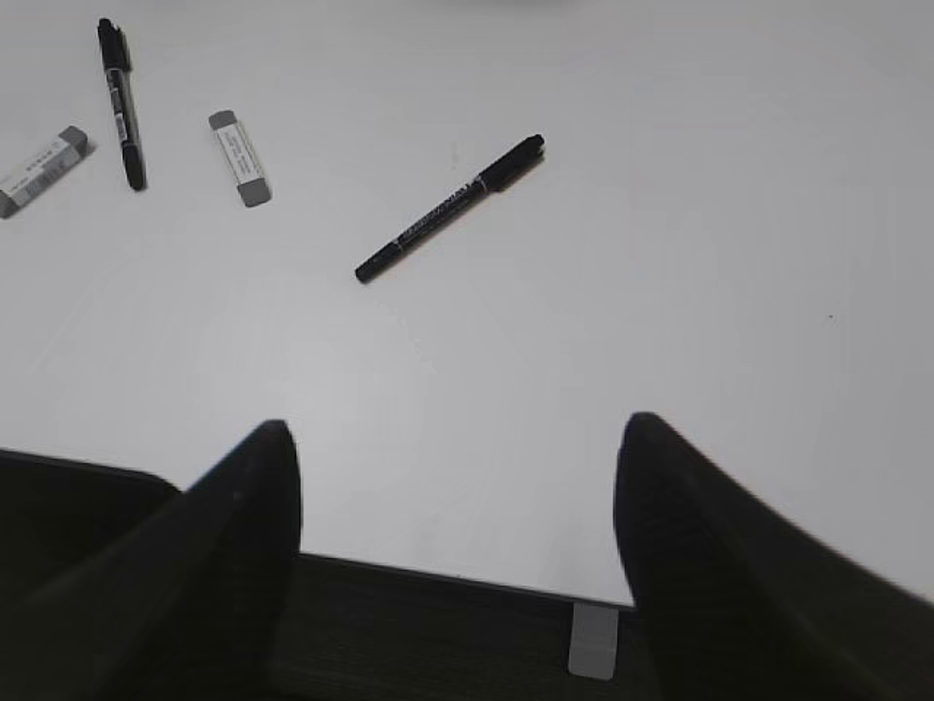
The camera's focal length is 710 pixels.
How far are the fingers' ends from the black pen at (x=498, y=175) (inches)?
11.9 inches.
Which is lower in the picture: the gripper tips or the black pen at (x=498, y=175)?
The gripper tips.
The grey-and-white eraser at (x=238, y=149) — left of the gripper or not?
Yes.
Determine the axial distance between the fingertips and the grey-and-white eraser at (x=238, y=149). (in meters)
0.316 meters.
